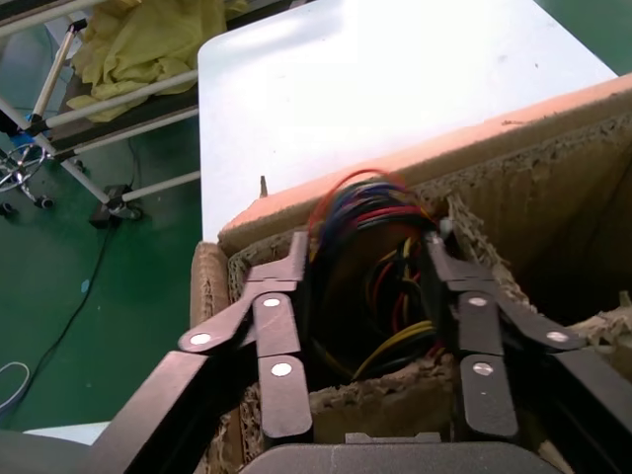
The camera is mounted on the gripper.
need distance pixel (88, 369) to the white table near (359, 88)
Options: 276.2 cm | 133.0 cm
133.0 cm
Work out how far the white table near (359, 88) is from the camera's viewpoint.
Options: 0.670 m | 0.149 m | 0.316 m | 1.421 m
0.670 m
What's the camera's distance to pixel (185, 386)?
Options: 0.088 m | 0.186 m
0.088 m
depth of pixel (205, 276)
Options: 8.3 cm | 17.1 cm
17.1 cm
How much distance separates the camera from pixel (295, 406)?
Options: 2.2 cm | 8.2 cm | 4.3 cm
8.2 cm
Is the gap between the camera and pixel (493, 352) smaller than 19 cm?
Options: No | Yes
Yes
